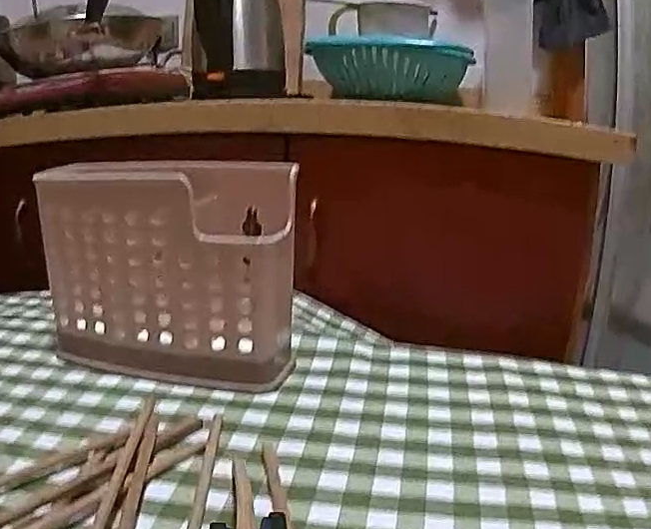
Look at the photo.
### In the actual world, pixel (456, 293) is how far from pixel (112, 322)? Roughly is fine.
I get 18 in.

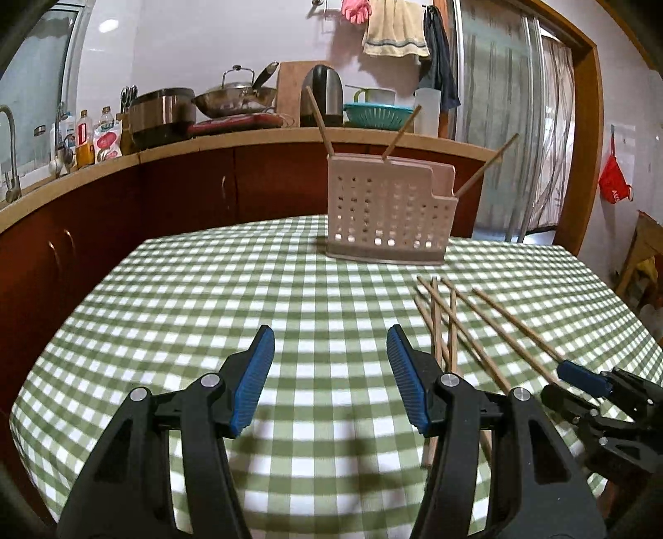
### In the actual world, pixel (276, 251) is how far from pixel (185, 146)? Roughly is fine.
I get 20 in.

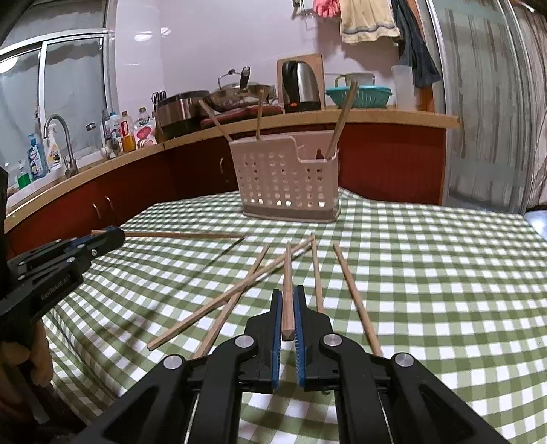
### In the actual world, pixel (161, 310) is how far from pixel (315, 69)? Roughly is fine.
I get 49 in.

